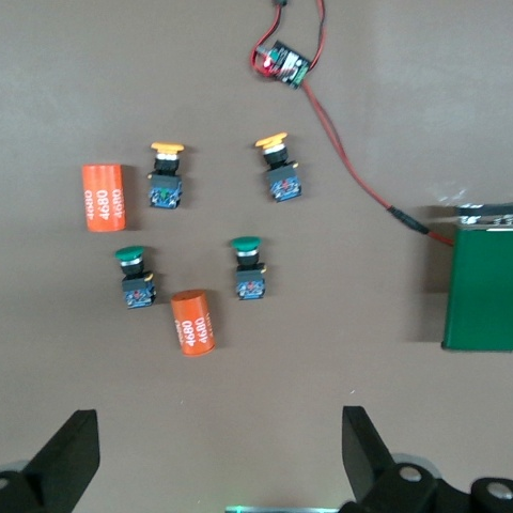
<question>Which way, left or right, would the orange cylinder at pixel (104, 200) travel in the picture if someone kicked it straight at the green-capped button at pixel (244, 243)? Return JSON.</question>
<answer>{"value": "right"}</answer>
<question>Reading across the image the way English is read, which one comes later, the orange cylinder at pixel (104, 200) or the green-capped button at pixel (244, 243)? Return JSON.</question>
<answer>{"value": "the green-capped button"}</answer>
